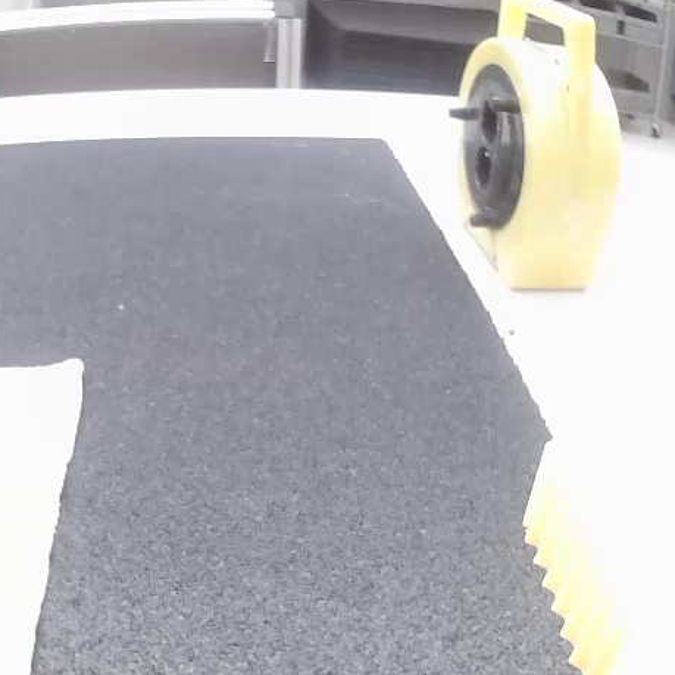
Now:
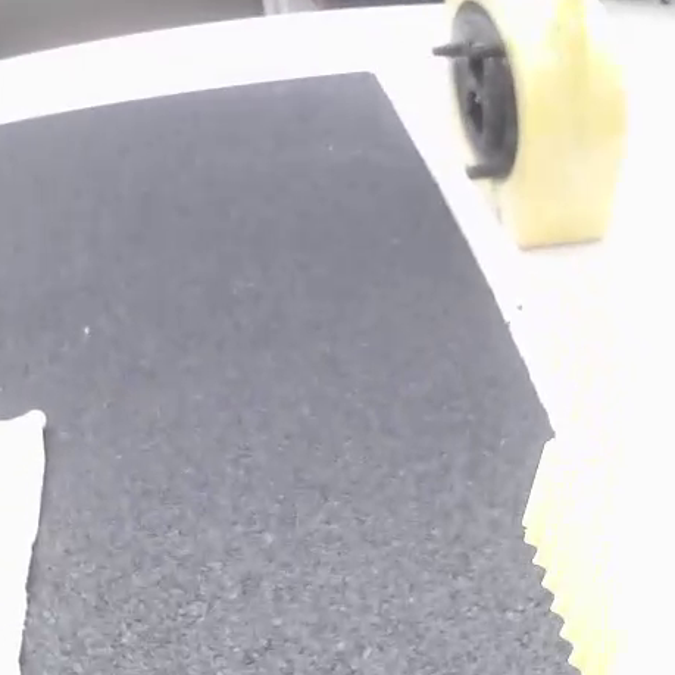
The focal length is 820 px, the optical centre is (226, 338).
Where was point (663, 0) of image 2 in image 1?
[655, 134]
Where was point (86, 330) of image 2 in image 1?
[120, 306]
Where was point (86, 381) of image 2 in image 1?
[120, 344]
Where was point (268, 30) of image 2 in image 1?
[285, 98]
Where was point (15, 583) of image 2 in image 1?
[50, 494]
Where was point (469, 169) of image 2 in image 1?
[472, 217]
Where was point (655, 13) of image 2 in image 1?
[647, 144]
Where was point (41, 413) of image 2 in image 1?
[80, 362]
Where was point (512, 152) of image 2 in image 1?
[514, 199]
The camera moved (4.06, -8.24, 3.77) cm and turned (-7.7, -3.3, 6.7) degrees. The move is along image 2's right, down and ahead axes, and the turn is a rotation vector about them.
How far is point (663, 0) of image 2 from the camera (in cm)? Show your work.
In image 1: (655, 134)
Lens distortion: too large to triangulate
Depth ≈ 357.2 cm
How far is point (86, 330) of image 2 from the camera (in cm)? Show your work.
In image 1: (120, 306)
Lens distortion: small
Corrected for the turn = (120, 306) rotated by (7.7, 3.3, -6.7) degrees = (157, 205)
Parallax in y = 205 - 330 = -125 px
Pixels from centre = 205 - 338 = -133 px
Depth = (focal length × move down - pixels from centre × move ahead) / parallax = (820 × (-8.24) - (-133) × 3.77) / (-125) = (-6756.8 - (-501.41)) / (-125) = -6255.39 / (-125) = 50.0 cm
